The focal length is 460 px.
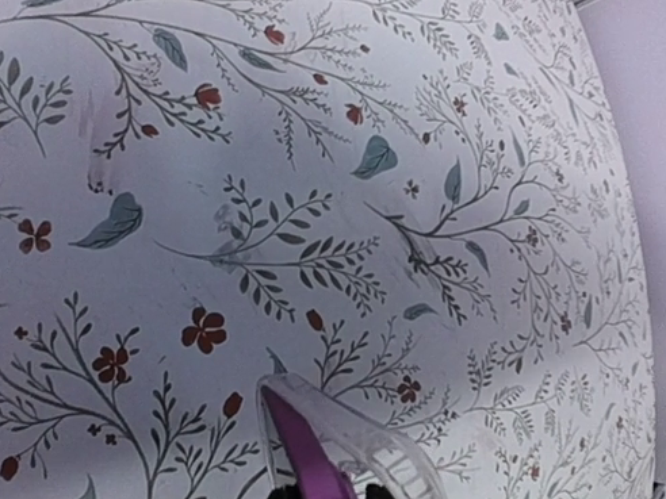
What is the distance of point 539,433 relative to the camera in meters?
0.277

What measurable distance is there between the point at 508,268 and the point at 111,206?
0.763 feet

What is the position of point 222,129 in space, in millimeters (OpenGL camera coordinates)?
(-44, 49, -179)

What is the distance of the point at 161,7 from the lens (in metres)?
0.171

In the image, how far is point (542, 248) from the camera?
1.032 feet

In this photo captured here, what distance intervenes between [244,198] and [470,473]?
189 millimetres

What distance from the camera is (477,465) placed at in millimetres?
232

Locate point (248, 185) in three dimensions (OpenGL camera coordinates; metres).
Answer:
(-0.034, 0.025, -0.181)

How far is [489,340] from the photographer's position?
0.841 ft

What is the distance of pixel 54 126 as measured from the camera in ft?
0.454

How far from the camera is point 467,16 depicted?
0.323 meters

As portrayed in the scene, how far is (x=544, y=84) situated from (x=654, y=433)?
436 mm

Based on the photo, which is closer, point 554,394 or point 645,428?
point 554,394

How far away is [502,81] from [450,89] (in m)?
0.081

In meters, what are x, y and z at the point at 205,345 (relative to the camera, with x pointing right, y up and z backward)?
(-0.046, -0.034, -0.158)

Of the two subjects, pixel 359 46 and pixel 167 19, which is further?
pixel 359 46

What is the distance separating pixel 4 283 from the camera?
0.120m

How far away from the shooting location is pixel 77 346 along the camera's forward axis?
13.1 centimetres

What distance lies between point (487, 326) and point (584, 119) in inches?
12.33

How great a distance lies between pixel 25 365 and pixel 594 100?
0.590m

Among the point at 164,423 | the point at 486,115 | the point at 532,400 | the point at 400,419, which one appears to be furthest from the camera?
the point at 486,115

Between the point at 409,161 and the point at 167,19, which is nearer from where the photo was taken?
the point at 167,19

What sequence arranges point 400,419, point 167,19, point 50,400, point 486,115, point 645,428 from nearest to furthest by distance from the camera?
point 50,400, point 167,19, point 400,419, point 486,115, point 645,428
